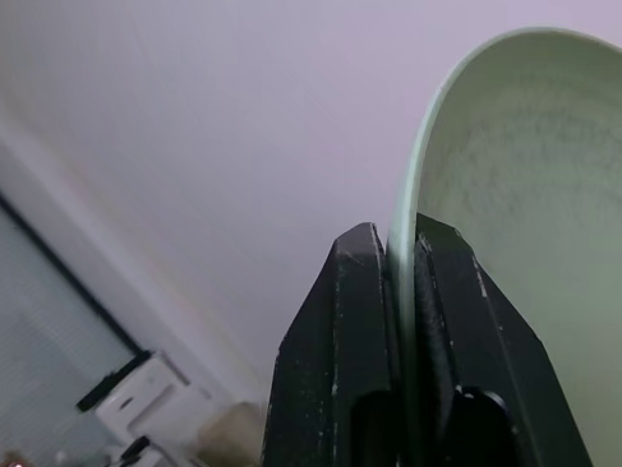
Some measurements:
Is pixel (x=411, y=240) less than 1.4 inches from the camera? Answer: No.
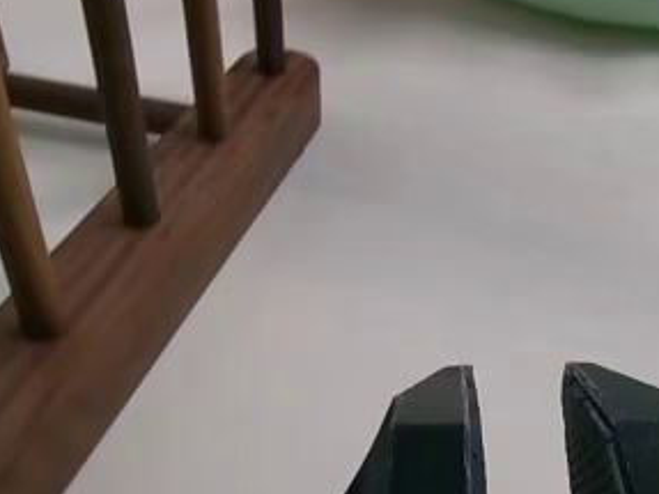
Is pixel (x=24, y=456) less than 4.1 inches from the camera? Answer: No.
